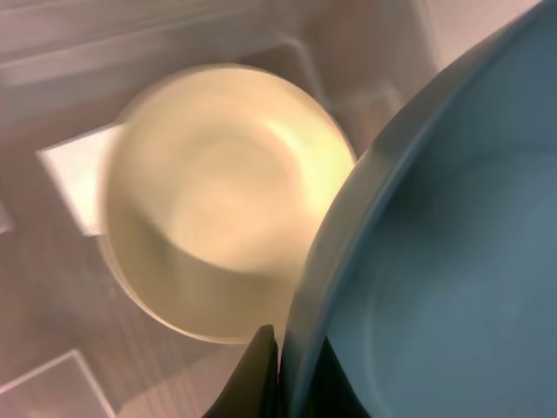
What's the camera depth reading for pixel (58, 102)? Answer in metres. Digits only.
0.283
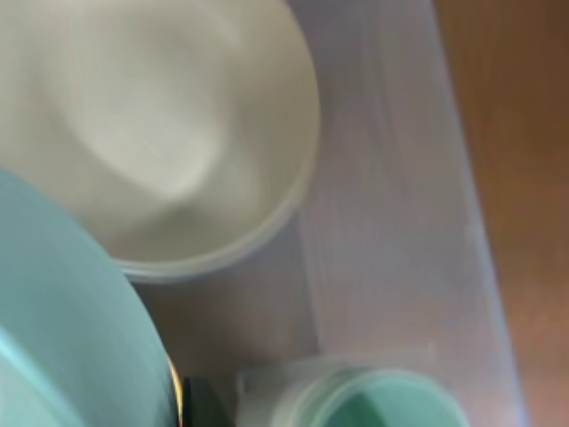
What's the camera depth reading for pixel (0, 7)? Answer in metres. Digits only.
0.281
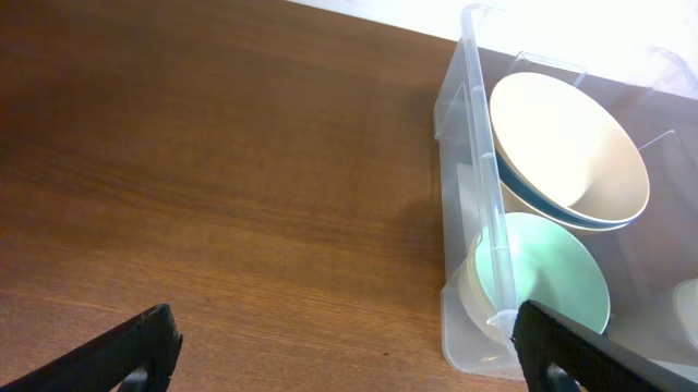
What's the camera depth reading for pixel (87, 118)? Answer in metres. Digits only.
0.391
